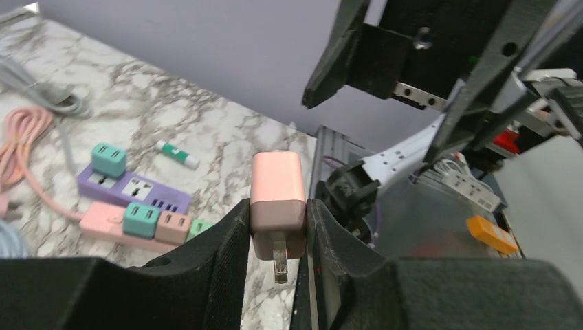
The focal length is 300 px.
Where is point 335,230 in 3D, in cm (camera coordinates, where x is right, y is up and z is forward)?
(1.4, -2.1, 10.0)

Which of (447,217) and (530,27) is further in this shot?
(447,217)

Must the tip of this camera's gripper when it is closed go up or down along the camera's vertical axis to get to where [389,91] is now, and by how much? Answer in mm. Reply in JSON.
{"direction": "up", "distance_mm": 80}

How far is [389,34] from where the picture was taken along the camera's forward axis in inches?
8.64

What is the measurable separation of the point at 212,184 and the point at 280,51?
356 mm

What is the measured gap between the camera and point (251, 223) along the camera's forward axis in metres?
0.130

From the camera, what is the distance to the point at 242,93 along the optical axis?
780 millimetres

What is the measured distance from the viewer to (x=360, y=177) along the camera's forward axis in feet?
1.659

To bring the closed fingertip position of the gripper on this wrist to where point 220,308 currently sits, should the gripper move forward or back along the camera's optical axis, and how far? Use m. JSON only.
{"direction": "back", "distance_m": 0.073}

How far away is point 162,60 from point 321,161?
472 mm

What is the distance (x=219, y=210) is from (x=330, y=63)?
391mm

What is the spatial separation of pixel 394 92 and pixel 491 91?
7.1 centimetres

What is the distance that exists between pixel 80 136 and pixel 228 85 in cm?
36.7

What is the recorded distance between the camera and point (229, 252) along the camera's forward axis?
0.291 feet

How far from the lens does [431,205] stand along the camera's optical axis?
0.788 m

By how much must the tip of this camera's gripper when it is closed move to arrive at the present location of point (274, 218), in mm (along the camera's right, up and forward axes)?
(-1, -4, -17)

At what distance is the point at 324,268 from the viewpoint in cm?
7.4

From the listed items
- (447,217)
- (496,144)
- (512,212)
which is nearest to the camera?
(447,217)

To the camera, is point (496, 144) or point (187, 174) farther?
point (496, 144)

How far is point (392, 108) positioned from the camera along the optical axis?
0.760 m

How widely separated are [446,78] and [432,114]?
0.586m

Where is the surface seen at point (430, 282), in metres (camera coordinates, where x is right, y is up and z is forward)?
(0.015, -0.013, 0.032)

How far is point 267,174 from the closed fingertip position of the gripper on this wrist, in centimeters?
1.7

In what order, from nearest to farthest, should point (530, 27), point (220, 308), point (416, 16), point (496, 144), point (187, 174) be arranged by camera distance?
point (220, 308), point (530, 27), point (416, 16), point (187, 174), point (496, 144)

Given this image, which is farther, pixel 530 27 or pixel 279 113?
pixel 279 113

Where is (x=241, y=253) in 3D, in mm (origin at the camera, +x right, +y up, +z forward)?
(-19, -31, 107)

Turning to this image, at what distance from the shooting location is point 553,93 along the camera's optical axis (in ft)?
1.721
